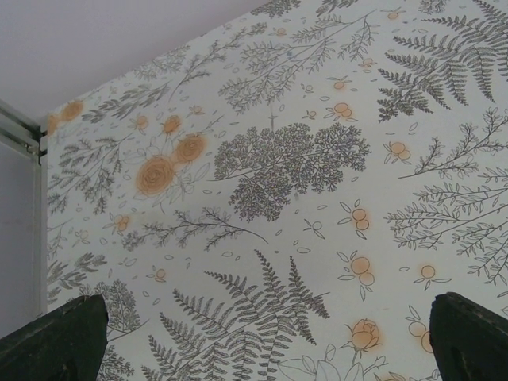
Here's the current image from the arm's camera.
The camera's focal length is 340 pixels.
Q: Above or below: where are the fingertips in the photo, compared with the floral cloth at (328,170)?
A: Below
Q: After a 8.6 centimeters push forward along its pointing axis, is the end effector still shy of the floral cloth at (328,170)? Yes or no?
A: Yes
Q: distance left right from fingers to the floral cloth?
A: 4.9 centimeters right
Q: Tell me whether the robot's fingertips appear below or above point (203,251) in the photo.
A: Below
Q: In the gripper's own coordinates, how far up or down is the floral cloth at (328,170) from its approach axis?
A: 2.9 centimeters down
